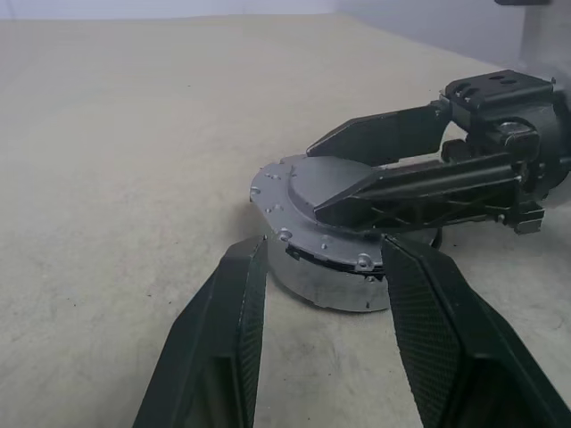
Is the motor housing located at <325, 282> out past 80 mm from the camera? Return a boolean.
True
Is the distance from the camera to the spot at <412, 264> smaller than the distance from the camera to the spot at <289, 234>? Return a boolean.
True
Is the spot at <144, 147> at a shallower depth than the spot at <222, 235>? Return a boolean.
False
